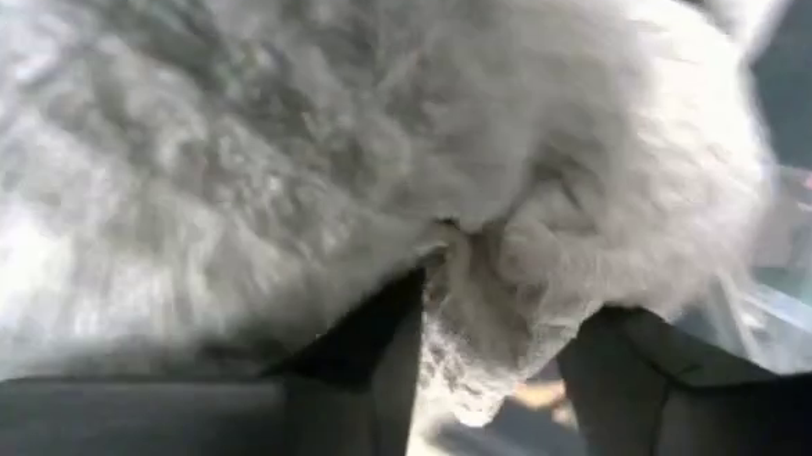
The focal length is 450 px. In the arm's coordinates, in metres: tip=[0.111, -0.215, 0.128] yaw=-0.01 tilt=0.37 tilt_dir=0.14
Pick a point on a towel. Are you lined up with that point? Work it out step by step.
Towel: at (478, 302)
Where the gripper would land: (483, 289)
Offset right in the image ≈ -0.008 m
Offset up in the image ≈ 0.004 m
Image right, in the arm's axes = (cos(yaw), sin(yaw)) = (cos(-0.01), sin(-0.01)) = (1.000, -0.010)
Image up, in the arm's axes = (-sin(yaw), cos(yaw)) = (0.010, 1.000)
Move = offset right × image right + offset up × image up = -0.008 × (1.000, -0.010) + 0.004 × (0.010, 1.000) = (-0.008, 0.004) m
Target = tip + move = (0.111, -0.215) + (-0.008, 0.004) = (0.103, -0.211) m
Length of the move = √((-0.008)² + 0.004²) = 0.009 m
Lined up (within 0.02 m)? 0.009 < 0.02, so yes
